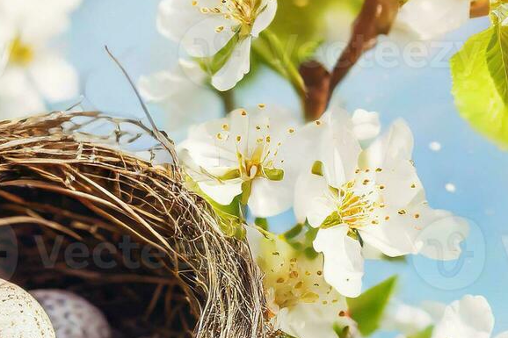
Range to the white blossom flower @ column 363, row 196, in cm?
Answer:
Maybe 20.7 cm.
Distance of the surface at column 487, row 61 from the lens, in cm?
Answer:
Looks like 20.1 cm.
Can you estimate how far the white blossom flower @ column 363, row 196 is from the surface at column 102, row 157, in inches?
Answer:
It's about 2.4 in.
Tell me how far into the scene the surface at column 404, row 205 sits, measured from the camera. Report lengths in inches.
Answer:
Around 8.2 in.
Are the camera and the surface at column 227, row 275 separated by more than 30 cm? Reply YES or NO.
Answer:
NO.
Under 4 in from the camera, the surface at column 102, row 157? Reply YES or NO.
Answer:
NO.
